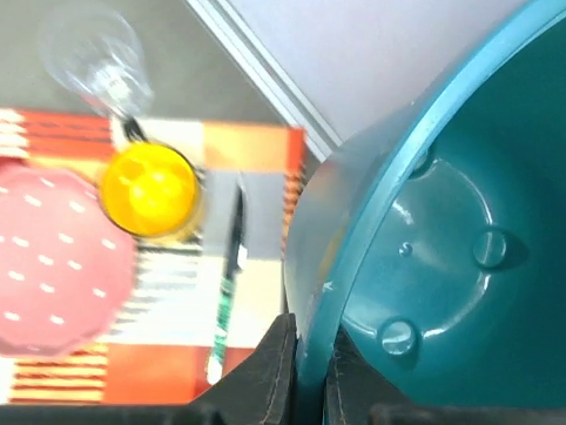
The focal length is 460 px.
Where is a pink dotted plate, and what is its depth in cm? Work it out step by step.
Location: (39, 268)
Edge pixels: (38, 170), (38, 355)
Size in pixels = 355 - 170 = 185 px
Real size ≈ 18.9 cm
Distance = focal length · real size / size in pixels = 460 · 18.9 / 185 = 47.0 cm
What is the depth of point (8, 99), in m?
0.488
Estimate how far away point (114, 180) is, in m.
0.427
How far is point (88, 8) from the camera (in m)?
0.438
